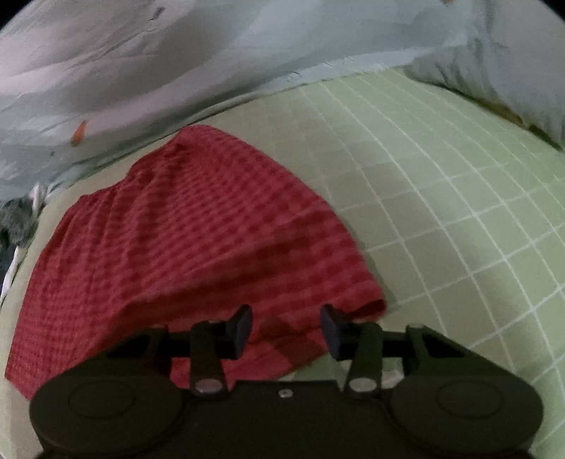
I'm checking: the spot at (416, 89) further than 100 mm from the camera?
Yes
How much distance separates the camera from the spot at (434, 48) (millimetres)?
About 367 mm
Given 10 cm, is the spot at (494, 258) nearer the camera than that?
No
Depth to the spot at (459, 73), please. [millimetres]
About 256 mm
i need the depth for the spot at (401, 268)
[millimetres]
About 167 mm
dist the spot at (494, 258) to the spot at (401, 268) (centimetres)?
About 7.5 cm
